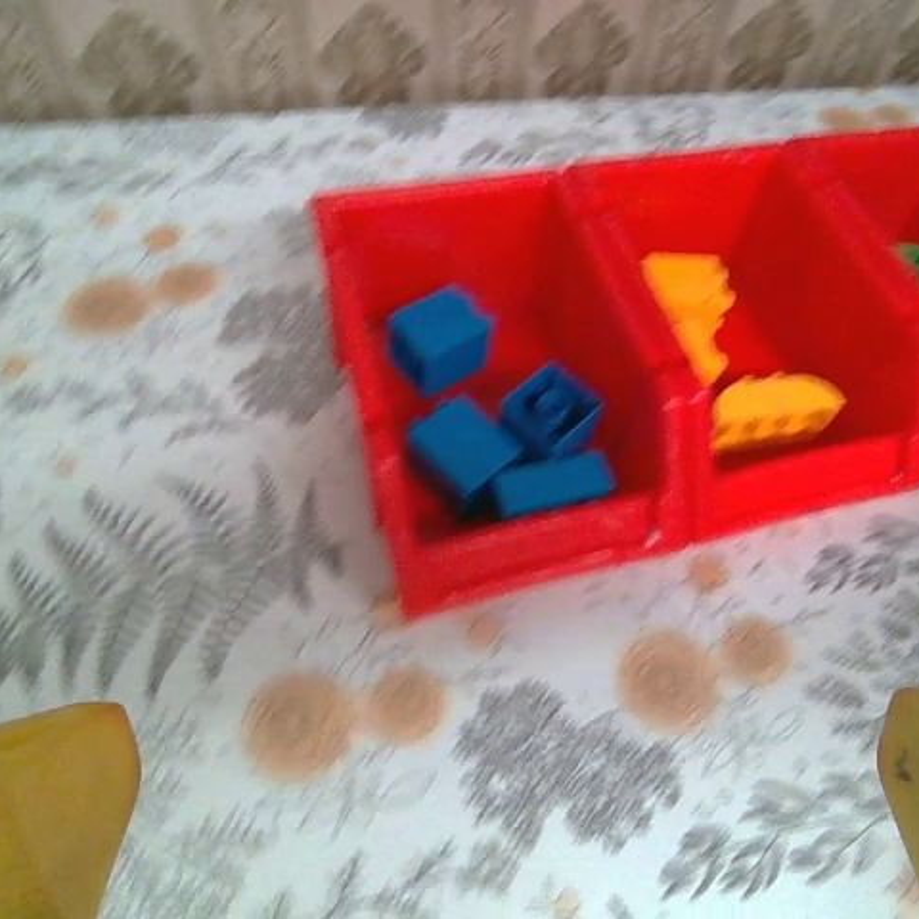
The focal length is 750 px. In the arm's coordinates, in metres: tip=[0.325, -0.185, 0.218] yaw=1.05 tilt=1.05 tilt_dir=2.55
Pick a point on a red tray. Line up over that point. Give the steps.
Red tray: pixel (806, 215)
Where the gripper would land: (440, 881)
Gap right in the image ≈ 0.164 m
Gap up in the image ≈ 0.276 m
Image right, in the arm's axes = (cos(yaw), sin(yaw)) = (cos(1.05), sin(1.05)) = (0.498, 0.867)
Image up, in the arm's axes = (-sin(yaw), cos(yaw)) = (-0.867, 0.498)
Move = gap right × image right + gap up × image up = 0.164 × (0.498, 0.867) + 0.276 × (-0.867, 0.498) = (-0.158, 0.280) m
Target = tip + move = (0.325, -0.185) + (-0.158, 0.280) = (0.167, 0.095) m
Distance to move = √((-0.158)² + 0.280²) = 0.322 m
Lined up before the move (within 0.02 m)? 0.322 ≥ 0.02, so no
